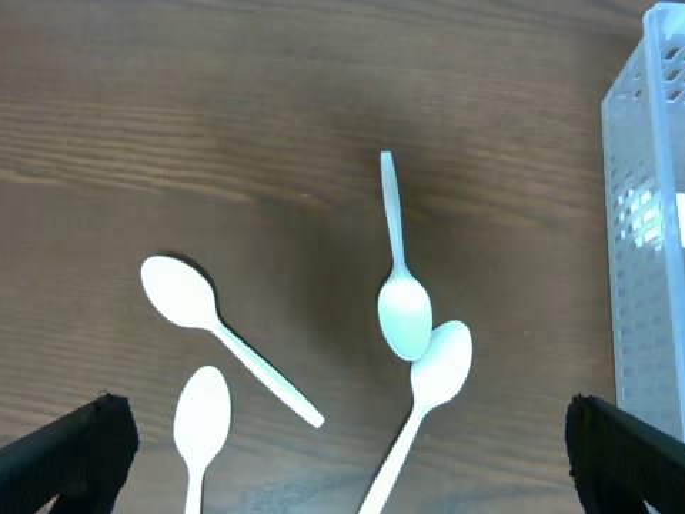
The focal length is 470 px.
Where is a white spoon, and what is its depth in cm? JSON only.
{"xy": [203, 407], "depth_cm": 31.2}
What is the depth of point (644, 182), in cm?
29.8
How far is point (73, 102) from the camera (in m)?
0.40
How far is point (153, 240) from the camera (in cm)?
35.4
